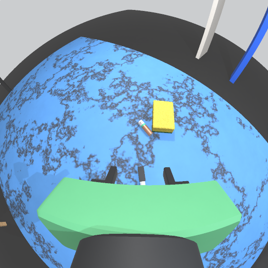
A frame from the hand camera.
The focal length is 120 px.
### How far apart are the plug seen at (141,175) and the sponge seen at (163,117) in real space, point to point?
roughly 6.3 in

### How far is the surface at (187,128) away from the battery seen at (145,128)?
roughly 5.0 in

### How far apart, point to point, are the surface at (211,127) and the surface at (242,95)?
roughly 63.0 in

